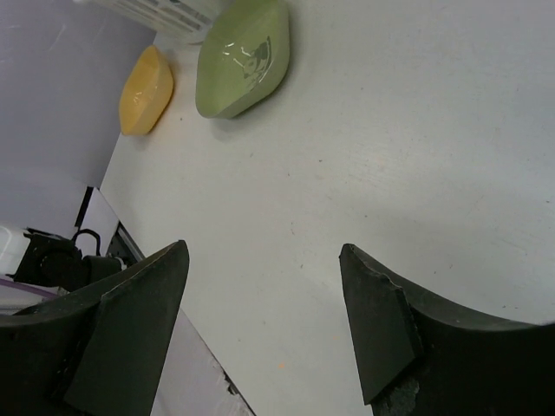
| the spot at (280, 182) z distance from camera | 13.1 in |
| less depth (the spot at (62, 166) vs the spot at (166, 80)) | the spot at (166, 80) |
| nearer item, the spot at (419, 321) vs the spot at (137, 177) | the spot at (419, 321) |
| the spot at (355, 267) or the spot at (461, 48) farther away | the spot at (461, 48) |
